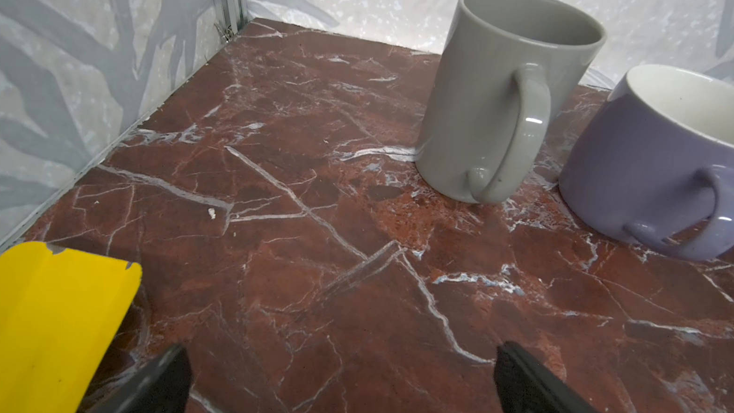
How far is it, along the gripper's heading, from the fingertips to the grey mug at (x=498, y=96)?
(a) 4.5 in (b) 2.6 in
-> a
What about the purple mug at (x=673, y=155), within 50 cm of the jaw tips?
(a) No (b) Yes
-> b
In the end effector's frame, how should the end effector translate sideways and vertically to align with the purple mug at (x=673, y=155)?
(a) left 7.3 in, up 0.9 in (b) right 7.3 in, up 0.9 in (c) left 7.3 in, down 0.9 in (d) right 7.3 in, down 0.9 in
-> b
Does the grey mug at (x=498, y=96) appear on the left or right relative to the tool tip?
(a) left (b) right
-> b
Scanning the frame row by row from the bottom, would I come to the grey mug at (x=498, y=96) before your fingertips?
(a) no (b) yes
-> a
